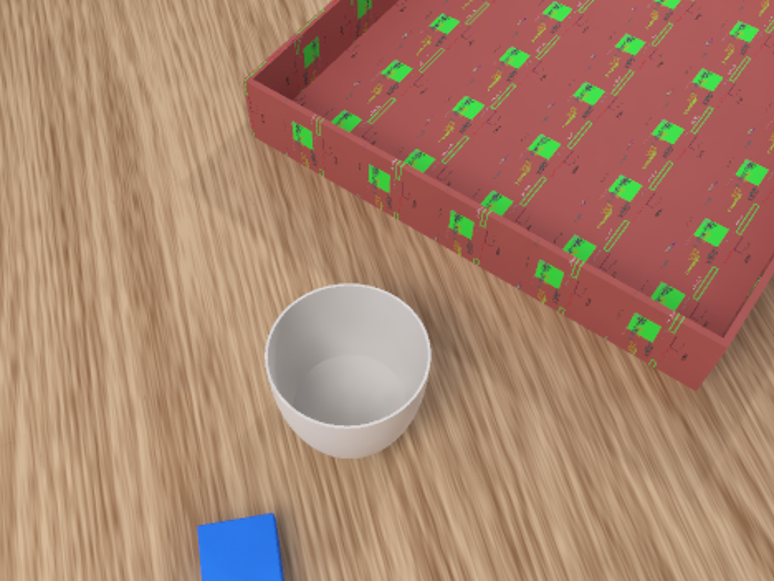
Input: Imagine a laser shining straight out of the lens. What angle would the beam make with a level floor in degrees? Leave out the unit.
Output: 56
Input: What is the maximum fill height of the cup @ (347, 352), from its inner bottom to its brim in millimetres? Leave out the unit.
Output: 65
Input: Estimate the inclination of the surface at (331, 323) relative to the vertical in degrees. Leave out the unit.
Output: 8
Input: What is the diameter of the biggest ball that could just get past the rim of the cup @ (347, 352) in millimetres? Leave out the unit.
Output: 89
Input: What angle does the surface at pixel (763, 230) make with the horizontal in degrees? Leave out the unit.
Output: 0
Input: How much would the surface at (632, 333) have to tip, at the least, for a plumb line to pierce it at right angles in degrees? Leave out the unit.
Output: 90
